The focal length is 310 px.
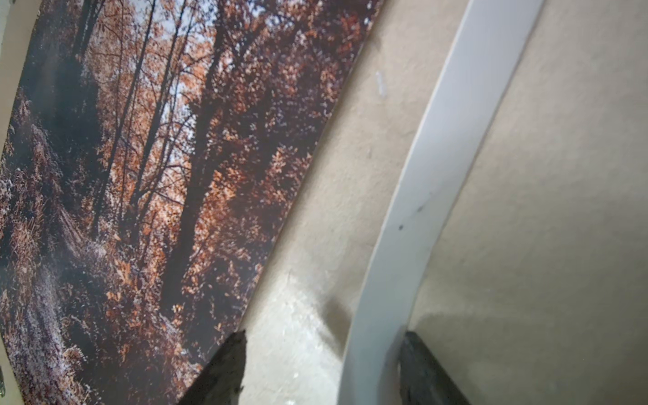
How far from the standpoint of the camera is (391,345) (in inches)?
4.06

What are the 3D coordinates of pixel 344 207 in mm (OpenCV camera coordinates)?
(8, 1, 115)

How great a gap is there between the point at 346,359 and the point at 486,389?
4.2 cm

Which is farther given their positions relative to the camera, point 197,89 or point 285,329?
point 197,89

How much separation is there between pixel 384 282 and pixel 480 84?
0.210ft

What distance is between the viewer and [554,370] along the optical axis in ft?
0.286

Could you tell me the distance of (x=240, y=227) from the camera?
137 millimetres

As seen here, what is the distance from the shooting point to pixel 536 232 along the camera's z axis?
87 mm

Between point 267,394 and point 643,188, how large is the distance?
140 mm

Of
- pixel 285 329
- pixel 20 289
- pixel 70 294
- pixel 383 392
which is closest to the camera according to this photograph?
pixel 383 392

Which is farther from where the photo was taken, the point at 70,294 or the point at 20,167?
the point at 20,167

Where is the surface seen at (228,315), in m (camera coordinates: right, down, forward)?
(-0.043, 0.046, 0.141)

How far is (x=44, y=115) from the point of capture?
236 mm

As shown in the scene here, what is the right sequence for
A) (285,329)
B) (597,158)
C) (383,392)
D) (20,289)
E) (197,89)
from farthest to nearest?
(20,289)
(197,89)
(285,329)
(383,392)
(597,158)

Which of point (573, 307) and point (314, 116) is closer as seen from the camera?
point (573, 307)

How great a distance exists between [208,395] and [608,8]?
133mm

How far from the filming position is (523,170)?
8.8 cm

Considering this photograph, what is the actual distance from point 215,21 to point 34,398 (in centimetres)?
27.7

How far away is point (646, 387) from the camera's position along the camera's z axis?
7.8cm

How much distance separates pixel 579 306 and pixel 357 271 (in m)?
0.063

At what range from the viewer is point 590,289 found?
8.3 centimetres

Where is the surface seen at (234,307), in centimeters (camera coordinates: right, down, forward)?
(-4.0, 4.3, 13.9)

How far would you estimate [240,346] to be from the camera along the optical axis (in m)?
0.093
